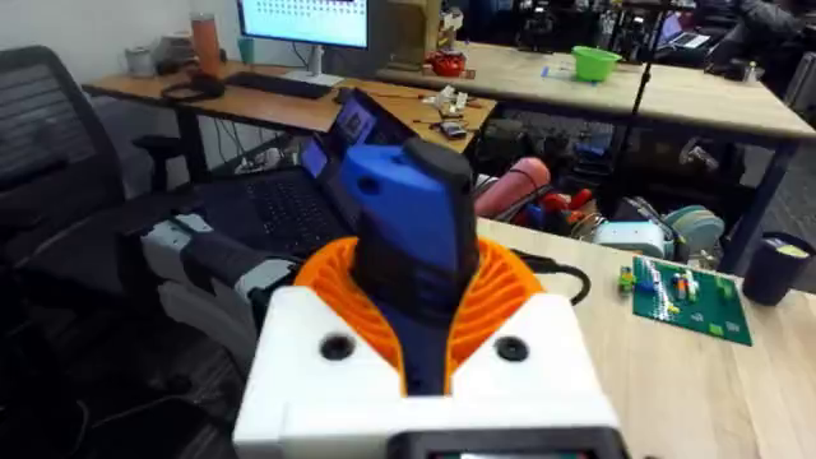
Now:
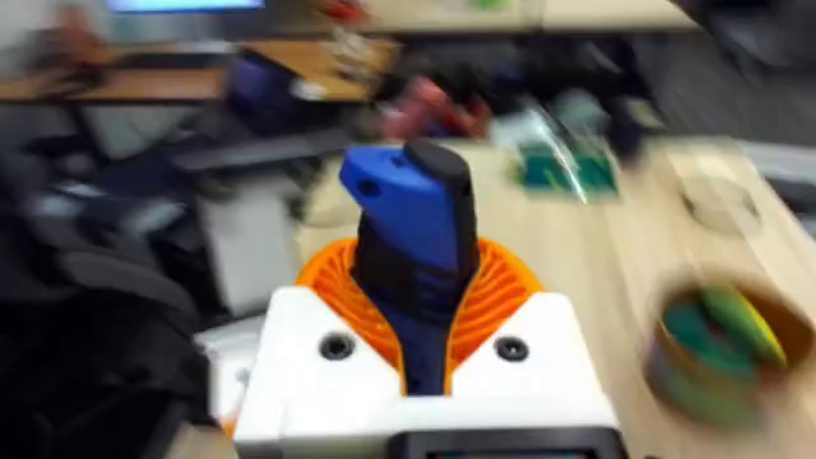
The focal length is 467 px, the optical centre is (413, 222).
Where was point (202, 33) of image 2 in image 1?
[315, 66]
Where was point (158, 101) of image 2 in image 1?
[264, 123]
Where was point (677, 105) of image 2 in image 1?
[782, 221]
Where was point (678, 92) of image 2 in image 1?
[784, 207]
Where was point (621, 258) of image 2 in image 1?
[752, 418]
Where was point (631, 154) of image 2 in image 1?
[766, 289]
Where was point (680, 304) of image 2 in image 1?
out of view
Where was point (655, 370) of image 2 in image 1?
out of view
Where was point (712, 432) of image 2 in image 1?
out of view
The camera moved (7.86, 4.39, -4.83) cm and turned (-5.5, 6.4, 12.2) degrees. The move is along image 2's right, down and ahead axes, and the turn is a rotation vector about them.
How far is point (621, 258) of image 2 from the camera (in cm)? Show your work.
In image 1: (752, 418)
Lens distortion: small
With the camera's turn undone = (752, 418) rotated by (5.5, -6.4, -12.2) degrees = (696, 293)
Shift in x = 696 − 621 = 75 px
Pixels from centre = 696 − 413 = 283 px
Depth = (focal length × move right − pixels from centre × move ahead) ÷ shift = (467 × 7.86 − 283 × (-4.83)) ÷ 75 = (3670.62 − (-1366.89)) ÷ 75 = 5037.51 ÷ 75 = 67.2 cm
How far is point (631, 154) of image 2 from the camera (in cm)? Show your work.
In image 1: (766, 289)
Lens distortion: small
With the camera's turn undone = (766, 289) rotated by (5.5, -6.4, -12.2) degrees = (691, 176)
Shift in x = 691 − 631 = 60 px
Pixels from centre = 691 − 413 = 278 px
Depth = (focal length × move right − pixels from centre × move ahead) ÷ shift = (467 × 7.86 − 278 × (-4.83)) ÷ 60 = (3670.62 − (-1342.74)) ÷ 60 = 5013.36 ÷ 60 = 83.6 cm
